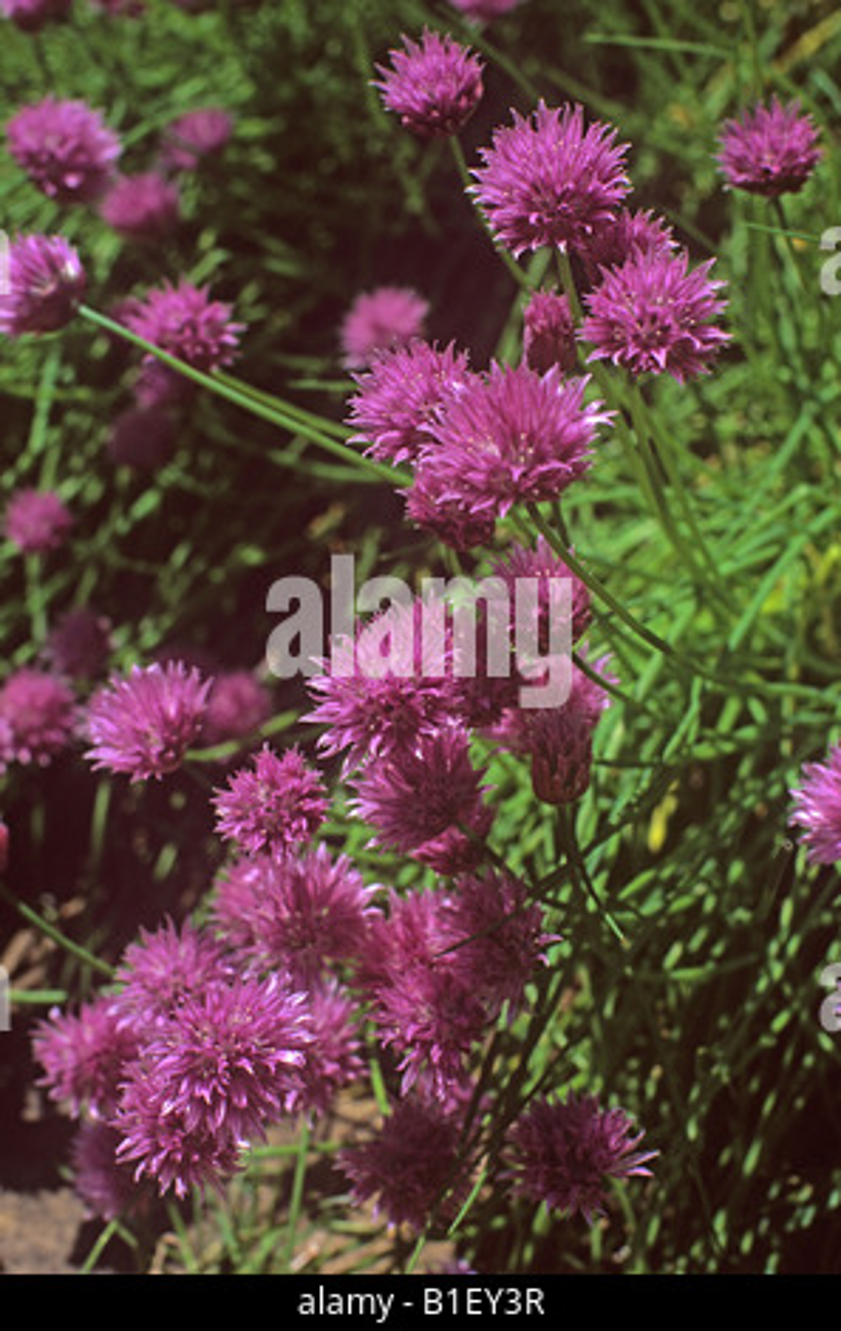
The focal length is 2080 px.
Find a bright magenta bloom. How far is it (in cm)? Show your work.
Pixel: (550, 179)
Edge pixels: (488, 219), (613, 140)
Size in the image = √((613 - 488)² + (219 - 140)²) = 148 px
True size ≈ 3.0 cm
Depth = focal length × true size / size in the image = 2080 × 3.0 / 148 = 42.2 cm
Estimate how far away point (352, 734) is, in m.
0.417
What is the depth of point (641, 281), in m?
0.420
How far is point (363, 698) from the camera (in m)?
0.414
